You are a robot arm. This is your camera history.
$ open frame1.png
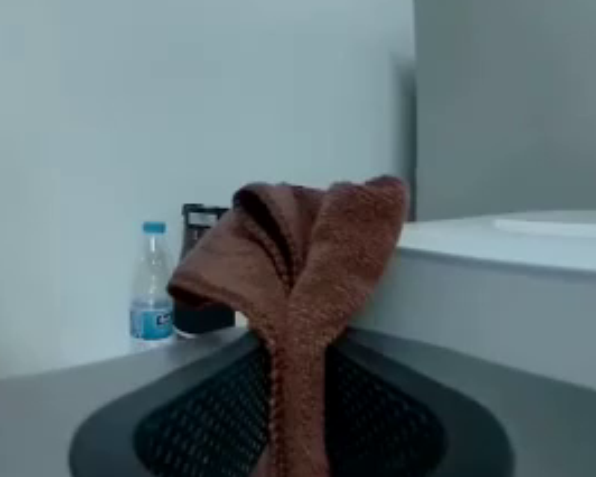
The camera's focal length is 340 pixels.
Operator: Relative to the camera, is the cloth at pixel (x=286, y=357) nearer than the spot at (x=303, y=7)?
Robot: yes
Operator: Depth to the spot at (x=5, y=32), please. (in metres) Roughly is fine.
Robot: 0.33 m
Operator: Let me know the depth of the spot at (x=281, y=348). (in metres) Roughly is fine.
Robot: 0.10 m
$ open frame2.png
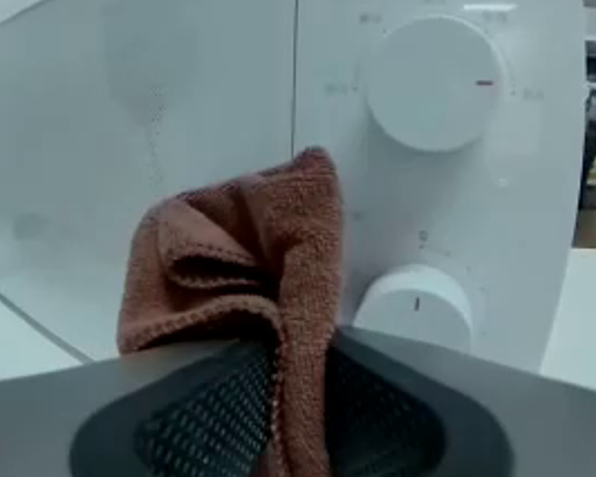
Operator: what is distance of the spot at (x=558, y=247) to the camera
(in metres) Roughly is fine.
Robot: 0.10 m
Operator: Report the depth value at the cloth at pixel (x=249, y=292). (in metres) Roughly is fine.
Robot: 0.11 m
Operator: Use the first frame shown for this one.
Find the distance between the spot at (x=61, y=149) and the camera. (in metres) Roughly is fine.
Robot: 0.41 m
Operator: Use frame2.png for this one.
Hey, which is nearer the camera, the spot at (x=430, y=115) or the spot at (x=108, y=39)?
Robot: the spot at (x=430, y=115)
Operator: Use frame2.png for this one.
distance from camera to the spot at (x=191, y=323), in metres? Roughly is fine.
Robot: 0.10 m
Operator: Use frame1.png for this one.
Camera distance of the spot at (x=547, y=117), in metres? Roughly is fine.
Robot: 0.47 m
